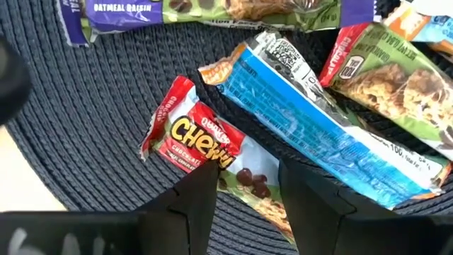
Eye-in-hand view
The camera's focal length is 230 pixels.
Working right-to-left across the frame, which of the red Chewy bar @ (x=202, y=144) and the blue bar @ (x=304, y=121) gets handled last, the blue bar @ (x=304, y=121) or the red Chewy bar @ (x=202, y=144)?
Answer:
The red Chewy bar
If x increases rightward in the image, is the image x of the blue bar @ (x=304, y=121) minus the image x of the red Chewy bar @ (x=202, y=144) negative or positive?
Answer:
Positive
